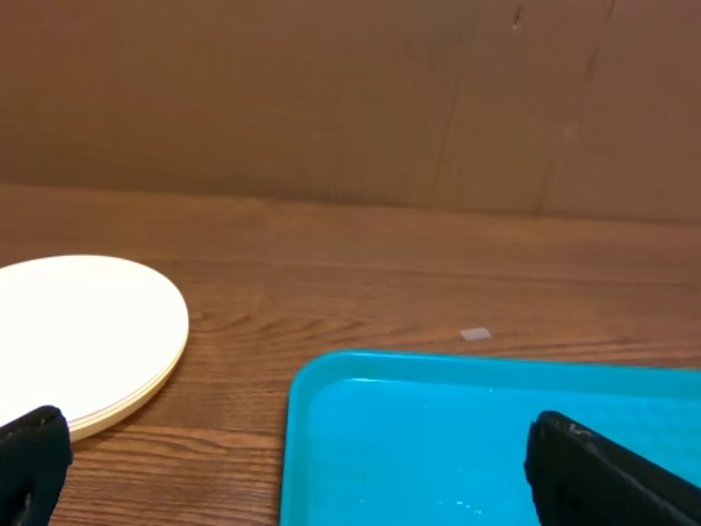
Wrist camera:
[request] To grab the turquoise tray @ (408, 422), do I steer left or right? Return JSON.
[reply] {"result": "right"}
[request] Along the gripper's forward direction, how far do the fingertips have left to the turquoise tray @ (408, 422)? Answer in inches. Return JSON.
[reply] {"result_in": 6}
